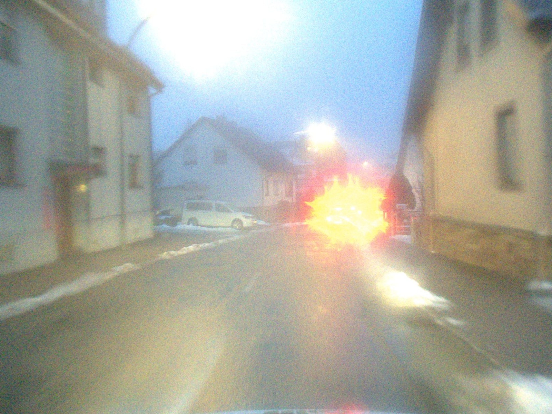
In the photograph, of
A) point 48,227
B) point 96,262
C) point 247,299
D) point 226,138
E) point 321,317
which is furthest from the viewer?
point 226,138

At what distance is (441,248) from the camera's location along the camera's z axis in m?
17.2

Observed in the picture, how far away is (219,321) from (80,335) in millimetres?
1817

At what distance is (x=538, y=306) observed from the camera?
8.12 metres

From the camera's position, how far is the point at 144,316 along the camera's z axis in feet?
25.9

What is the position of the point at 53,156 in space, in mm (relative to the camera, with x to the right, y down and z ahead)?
(-5725, -1251, 14350)

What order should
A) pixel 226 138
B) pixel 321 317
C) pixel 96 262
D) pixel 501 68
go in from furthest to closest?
pixel 226 138 > pixel 96 262 > pixel 501 68 > pixel 321 317

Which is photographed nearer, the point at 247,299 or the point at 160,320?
the point at 160,320

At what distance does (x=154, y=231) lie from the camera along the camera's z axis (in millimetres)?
24209

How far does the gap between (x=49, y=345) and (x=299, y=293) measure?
191 inches

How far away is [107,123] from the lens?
1830cm

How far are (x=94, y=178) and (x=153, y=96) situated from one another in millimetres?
8155

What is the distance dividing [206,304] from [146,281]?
316cm

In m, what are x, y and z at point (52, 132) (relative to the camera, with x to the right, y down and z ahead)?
(-5.69, -1.81, 14.20)

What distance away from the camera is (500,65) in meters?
11.9

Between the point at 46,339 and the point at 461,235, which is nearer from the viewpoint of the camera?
the point at 46,339

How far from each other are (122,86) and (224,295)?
12.6 metres

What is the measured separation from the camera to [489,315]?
7.84 metres

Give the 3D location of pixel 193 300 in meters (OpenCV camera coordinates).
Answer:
(-1.37, 1.49, 9.29)

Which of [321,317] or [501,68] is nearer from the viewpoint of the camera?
[321,317]

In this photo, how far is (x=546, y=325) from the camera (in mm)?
7019

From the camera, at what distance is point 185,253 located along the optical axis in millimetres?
18183

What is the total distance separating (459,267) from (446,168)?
4521mm
